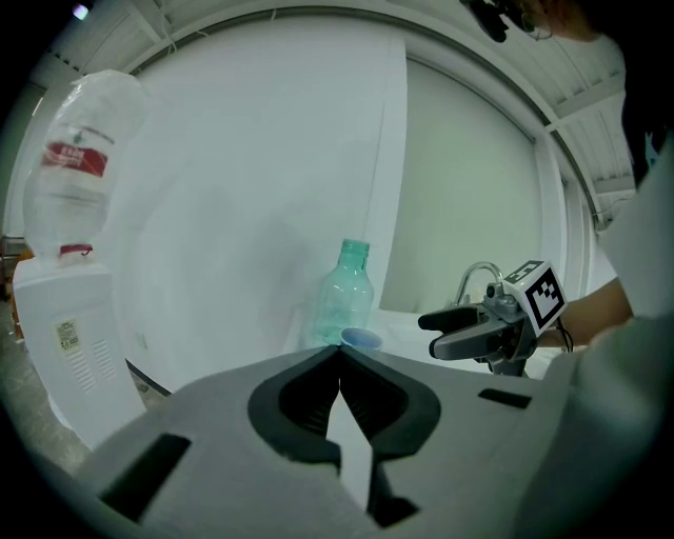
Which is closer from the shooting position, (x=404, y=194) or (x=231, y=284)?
(x=231, y=284)

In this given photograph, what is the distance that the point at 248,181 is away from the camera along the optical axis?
0.44 m

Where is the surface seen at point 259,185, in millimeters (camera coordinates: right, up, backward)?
(-246, 264, -439)

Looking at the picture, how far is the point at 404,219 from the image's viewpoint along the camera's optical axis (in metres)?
0.62

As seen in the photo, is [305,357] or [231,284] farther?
[231,284]

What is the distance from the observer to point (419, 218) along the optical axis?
622 millimetres

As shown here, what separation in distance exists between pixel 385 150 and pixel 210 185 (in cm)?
61.6

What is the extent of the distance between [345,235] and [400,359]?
0.41 metres

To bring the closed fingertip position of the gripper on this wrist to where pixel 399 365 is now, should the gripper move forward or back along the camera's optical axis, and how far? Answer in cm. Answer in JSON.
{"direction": "back", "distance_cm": 3.7}

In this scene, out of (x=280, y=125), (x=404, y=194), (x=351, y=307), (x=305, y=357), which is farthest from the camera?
(x=404, y=194)

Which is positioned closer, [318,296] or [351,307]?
[351,307]

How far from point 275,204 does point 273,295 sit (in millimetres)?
280

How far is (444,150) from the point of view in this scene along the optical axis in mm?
610

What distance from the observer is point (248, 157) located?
1.403 ft

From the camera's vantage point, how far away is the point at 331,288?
1.088 feet

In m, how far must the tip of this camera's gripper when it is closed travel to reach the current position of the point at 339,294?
0.22

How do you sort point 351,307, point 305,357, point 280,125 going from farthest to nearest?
point 280,125 > point 351,307 > point 305,357

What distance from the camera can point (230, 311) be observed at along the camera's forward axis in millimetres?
467

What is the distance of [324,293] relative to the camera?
0.34 meters

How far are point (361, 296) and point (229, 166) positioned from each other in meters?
0.60

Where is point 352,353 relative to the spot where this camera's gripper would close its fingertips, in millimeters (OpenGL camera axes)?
(1, -1, 16)

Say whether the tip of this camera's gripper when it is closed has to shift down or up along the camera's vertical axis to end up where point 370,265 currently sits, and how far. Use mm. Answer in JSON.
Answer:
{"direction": "up", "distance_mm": 63}

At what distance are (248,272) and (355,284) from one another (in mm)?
343

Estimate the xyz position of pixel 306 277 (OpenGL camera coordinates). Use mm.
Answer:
(-92, -25, -471)

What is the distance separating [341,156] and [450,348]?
55.2 centimetres

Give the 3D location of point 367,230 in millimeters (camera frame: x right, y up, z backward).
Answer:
(89, 118, -468)

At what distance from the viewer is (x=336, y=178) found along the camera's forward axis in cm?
45.0
